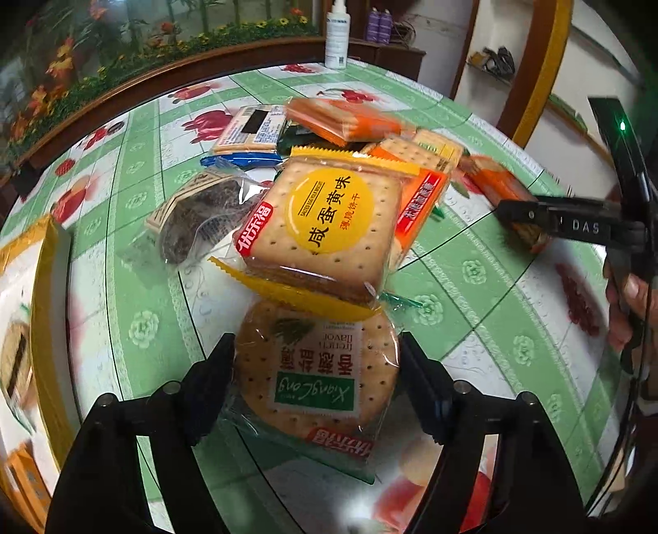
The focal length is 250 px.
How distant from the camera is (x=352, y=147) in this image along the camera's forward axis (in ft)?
0.613

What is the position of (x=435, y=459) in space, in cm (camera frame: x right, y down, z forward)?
(6.1, 9.7, 9.1)

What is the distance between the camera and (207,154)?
0.213m

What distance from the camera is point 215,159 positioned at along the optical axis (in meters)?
0.186

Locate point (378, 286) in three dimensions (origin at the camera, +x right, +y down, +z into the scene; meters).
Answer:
(0.025, 0.007, 0.100)

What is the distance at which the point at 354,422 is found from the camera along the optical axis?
88 millimetres

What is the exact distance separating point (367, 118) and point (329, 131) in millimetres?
32

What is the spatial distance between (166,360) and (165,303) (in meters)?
0.036

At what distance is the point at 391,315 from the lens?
0.440 feet

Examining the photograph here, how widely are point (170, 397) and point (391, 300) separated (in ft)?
0.390

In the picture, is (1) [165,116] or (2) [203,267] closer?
(2) [203,267]

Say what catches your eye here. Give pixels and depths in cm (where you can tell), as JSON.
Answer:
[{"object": "green label", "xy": [315, 370], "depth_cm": 9.9}, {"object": "square yellow-label cracker packet", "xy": [325, 224], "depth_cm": 10.8}, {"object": "yellow-rimmed box", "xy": [45, 312]}, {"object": "blue packet", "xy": [243, 160], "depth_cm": 18.8}, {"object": "dark snack bag", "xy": [198, 218], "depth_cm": 13.7}]

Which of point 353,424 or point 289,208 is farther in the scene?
point 289,208

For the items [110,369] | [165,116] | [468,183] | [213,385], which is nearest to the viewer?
[213,385]

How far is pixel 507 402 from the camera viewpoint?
0.200 ft

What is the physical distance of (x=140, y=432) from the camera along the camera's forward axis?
0.185 feet

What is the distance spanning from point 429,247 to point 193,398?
16.1cm

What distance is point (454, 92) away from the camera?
0.869 m
